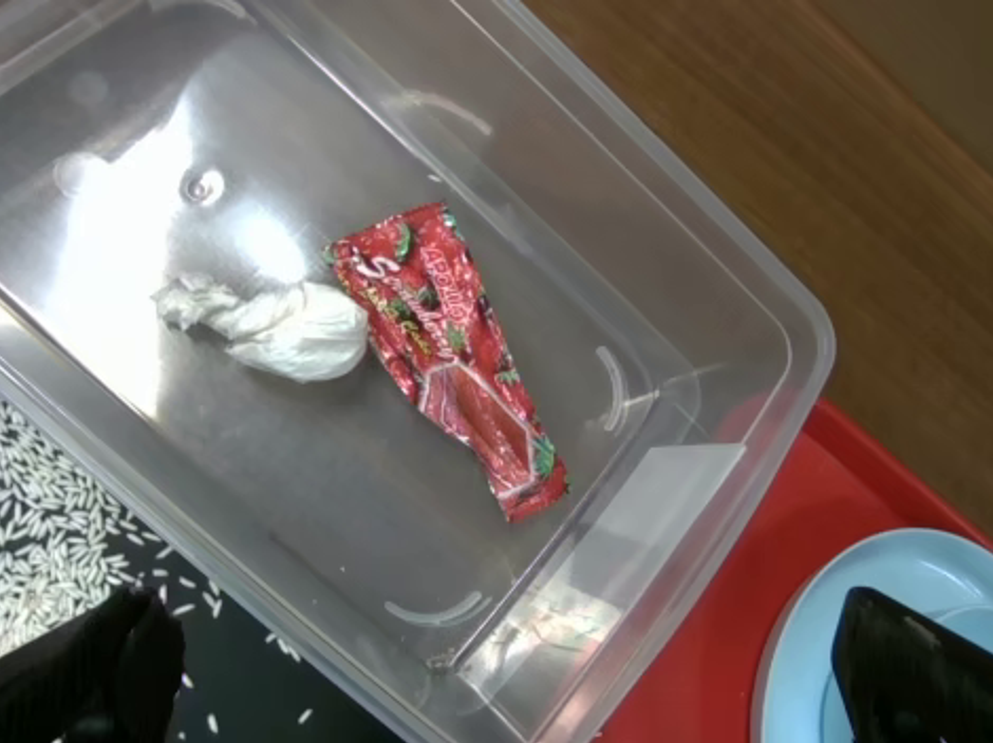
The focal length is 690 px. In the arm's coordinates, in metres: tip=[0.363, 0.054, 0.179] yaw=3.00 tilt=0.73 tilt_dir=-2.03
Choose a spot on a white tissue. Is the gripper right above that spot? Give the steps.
White tissue: pixel (292, 330)
Spot straight below the gripper: (375, 571)
Offset right in the picture: about -0.037 m
Offset up in the picture: about 0.085 m
Picture right, in the arm's axes = (cos(yaw), sin(yaw)) = (cos(3.00), sin(3.00)) = (-0.990, 0.141)
Picture up, in the arm's axes = (-sin(yaw), cos(yaw)) = (-0.141, -0.990)
Move = offset right * picture right + offset up * picture up = -0.037 * (-0.990, 0.141) + 0.085 * (-0.141, -0.990) = (0.025, -0.089) m
New position = tip + move = (0.363, 0.054) + (0.025, -0.089) = (0.388, -0.035) m
Distance to move = sqrt(0.025^2 + (-0.089)^2) = 0.092 m
Lined up (within 0.02 m)? 0.092 >= 0.02, so no
